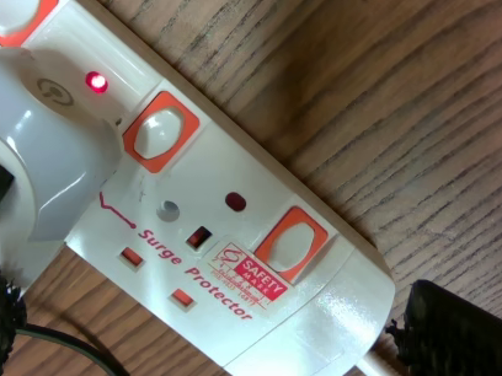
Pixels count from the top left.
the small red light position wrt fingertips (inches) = left by 1.3, then up by 1.6, then forward by 1.6
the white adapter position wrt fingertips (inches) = left by 1.4, then up by 1.5, then forward by 0.3
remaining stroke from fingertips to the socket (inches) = 1.2
